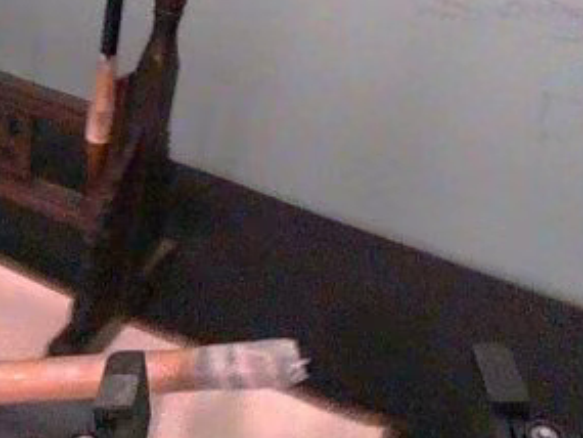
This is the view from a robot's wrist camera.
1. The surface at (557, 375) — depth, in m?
0.421m
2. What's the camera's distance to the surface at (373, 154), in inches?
19.0in
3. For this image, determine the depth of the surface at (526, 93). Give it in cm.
43.6cm
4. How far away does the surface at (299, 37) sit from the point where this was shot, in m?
0.464m
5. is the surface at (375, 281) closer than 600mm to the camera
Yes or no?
yes
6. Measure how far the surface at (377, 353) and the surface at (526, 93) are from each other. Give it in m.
0.161m
